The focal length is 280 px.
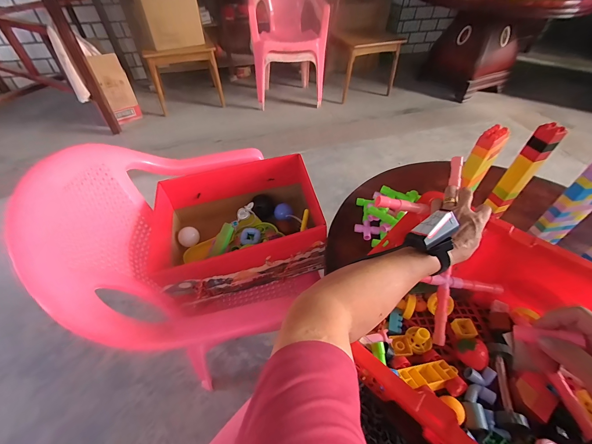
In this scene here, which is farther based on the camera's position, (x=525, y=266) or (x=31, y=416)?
(x=31, y=416)

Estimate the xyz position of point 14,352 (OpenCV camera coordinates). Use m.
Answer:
(-0.950, 0.441, 0.935)

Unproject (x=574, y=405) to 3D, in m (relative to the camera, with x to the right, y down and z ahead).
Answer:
(0.378, 0.249, 0.376)

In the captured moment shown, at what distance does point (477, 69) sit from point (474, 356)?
2104 mm

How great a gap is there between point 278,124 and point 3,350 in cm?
176.1

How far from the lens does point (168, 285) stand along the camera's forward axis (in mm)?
602

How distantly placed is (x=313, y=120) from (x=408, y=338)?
5.828ft

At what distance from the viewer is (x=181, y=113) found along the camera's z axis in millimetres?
1930

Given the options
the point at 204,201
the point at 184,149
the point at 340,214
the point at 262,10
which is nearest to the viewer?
the point at 340,214

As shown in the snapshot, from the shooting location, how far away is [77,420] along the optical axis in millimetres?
836

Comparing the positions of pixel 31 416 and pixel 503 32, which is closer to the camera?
pixel 31 416

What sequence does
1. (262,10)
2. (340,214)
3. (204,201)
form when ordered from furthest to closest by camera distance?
(262,10)
(204,201)
(340,214)

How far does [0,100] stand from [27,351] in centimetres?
160.0

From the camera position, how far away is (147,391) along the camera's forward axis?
879 millimetres

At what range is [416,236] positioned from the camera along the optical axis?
1.181 feet

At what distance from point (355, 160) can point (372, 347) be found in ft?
4.295

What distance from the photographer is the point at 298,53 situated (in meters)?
1.762

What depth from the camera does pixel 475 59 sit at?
1.831 meters

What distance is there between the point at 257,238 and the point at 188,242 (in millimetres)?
200

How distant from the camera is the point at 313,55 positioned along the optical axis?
1.739 metres

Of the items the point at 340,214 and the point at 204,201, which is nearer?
the point at 340,214

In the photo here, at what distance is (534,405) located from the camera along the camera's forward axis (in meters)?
0.384

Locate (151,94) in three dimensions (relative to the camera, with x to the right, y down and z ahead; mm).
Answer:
(-1191, -1048, 2282)
